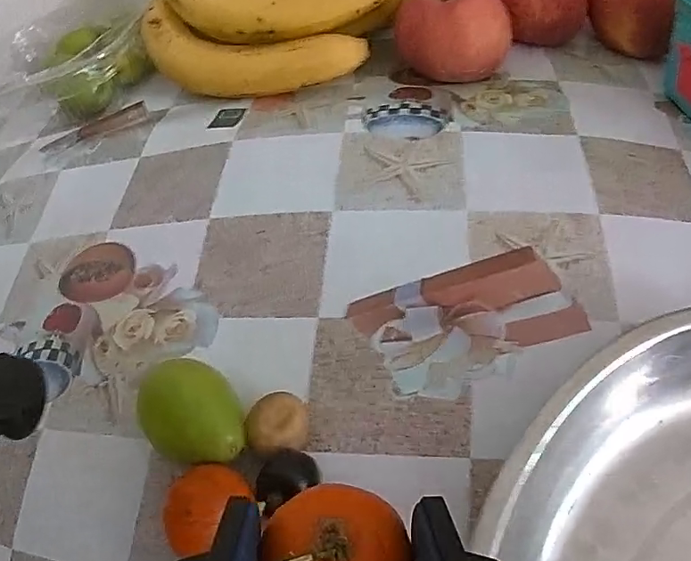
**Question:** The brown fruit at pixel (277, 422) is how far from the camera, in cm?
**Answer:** I'd estimate 19.1 cm.

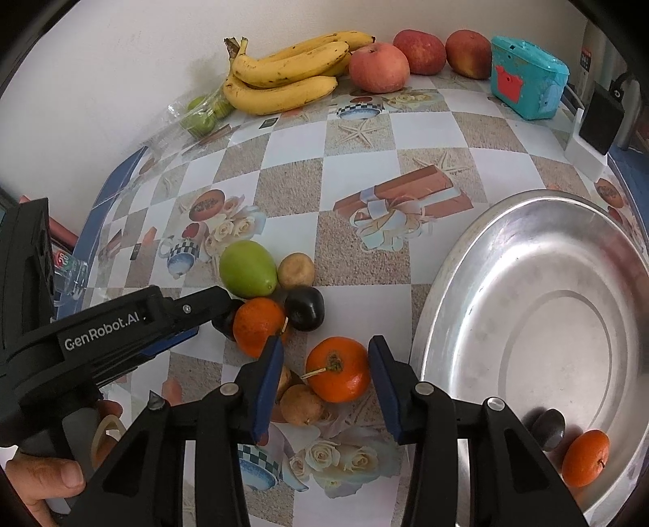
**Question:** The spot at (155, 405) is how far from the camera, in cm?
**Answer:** I'd estimate 6.2 cm.

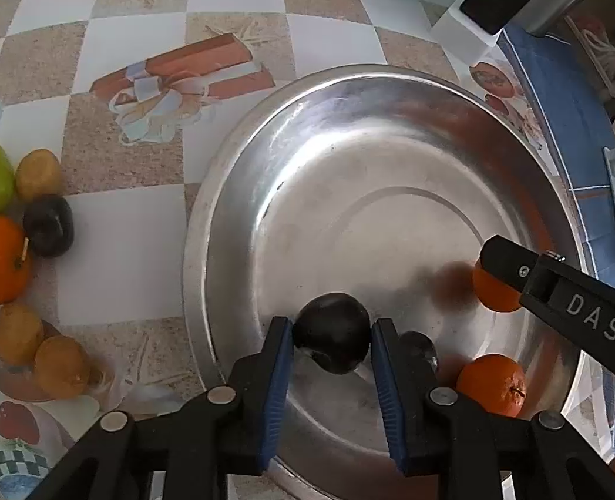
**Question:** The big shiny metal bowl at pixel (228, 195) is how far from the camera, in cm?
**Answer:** I'd estimate 13.9 cm.

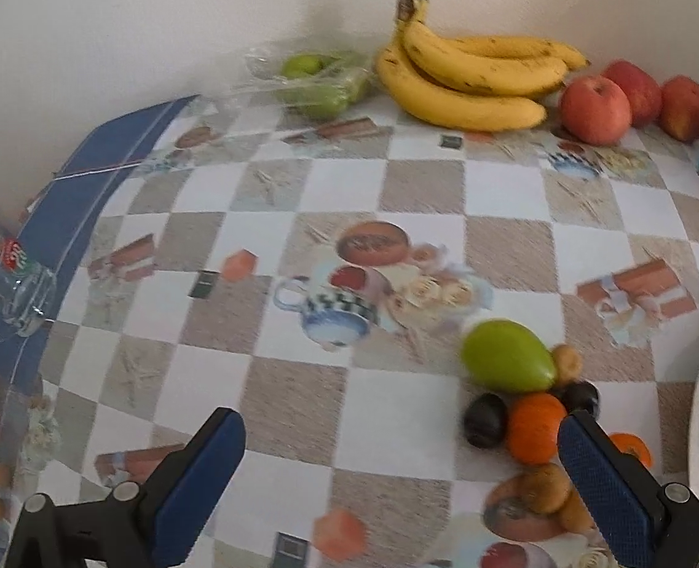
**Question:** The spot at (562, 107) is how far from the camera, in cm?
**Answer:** I'd estimate 29.2 cm.

